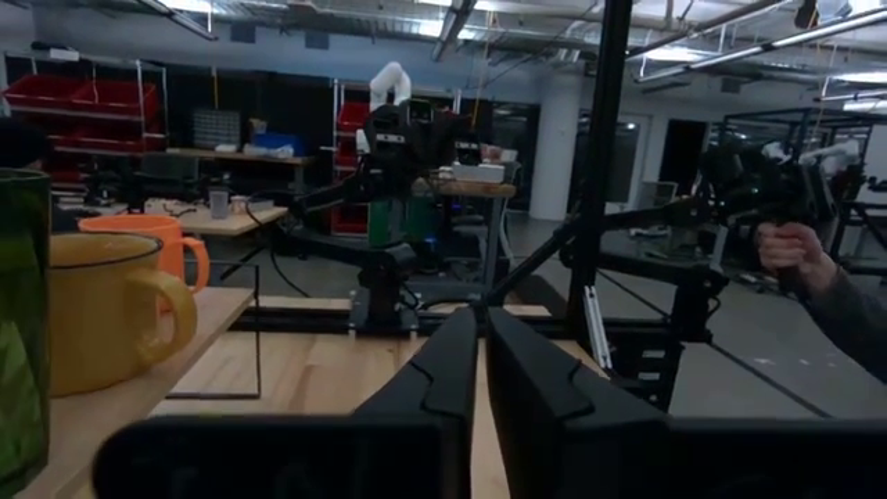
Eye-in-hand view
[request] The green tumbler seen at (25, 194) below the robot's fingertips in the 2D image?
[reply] No.
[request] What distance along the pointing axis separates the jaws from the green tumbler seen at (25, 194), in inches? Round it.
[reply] Around 4 in.
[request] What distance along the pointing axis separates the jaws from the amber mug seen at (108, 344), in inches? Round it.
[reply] Around 7 in.
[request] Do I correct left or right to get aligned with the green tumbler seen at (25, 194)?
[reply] Left.
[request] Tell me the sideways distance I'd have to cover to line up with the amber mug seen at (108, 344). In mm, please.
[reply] 252 mm left.
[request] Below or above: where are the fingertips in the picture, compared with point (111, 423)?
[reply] Above.
